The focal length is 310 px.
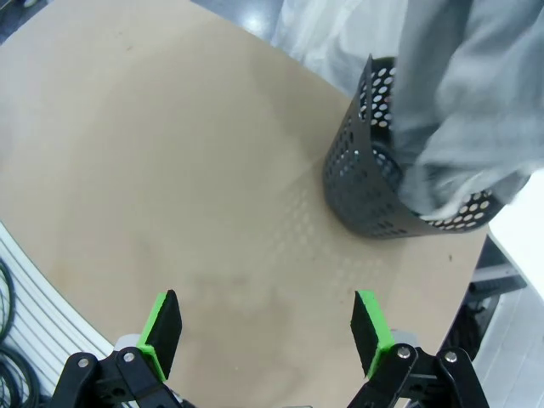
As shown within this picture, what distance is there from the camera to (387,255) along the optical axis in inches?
19.82

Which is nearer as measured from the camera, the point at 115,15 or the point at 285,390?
the point at 285,390

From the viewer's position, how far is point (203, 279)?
1.444 ft

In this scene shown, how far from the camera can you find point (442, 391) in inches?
2.97

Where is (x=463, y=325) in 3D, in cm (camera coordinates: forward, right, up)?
(140.8, 107.0, -63.7)

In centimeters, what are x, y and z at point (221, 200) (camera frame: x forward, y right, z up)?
(47.3, -7.9, 1.8)

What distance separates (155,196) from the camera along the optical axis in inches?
17.91

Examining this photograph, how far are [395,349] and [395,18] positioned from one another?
581 millimetres

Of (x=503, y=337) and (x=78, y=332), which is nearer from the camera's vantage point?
(x=78, y=332)

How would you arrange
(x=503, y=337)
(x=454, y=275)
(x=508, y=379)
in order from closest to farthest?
(x=454, y=275), (x=508, y=379), (x=503, y=337)

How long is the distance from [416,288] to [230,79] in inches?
20.03

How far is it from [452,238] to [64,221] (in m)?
0.704

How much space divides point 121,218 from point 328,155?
0.346m

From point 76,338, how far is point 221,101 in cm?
53.4

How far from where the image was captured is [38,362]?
1.493 feet

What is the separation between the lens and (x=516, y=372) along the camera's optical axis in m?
1.052

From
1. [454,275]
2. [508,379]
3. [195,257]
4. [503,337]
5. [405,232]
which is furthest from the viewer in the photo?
[503,337]

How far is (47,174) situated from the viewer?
42.7 centimetres

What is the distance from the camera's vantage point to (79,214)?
0.425 m

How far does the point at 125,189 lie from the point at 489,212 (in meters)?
0.549

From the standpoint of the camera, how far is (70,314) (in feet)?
1.612

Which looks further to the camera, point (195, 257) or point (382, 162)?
point (382, 162)

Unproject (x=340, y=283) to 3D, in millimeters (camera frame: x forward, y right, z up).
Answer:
(477, 109, -114)
